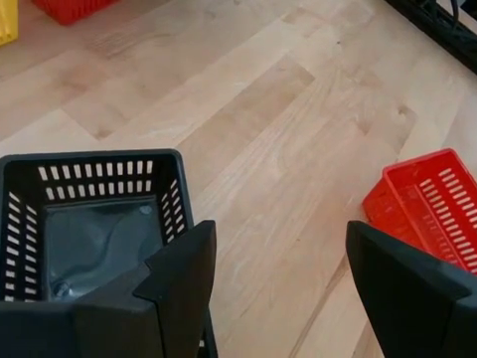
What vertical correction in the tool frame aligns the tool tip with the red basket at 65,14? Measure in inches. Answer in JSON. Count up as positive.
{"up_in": 4.0}
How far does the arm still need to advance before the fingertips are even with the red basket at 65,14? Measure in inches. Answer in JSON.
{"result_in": 9.7}
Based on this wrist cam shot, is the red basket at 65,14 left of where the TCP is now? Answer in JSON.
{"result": true}
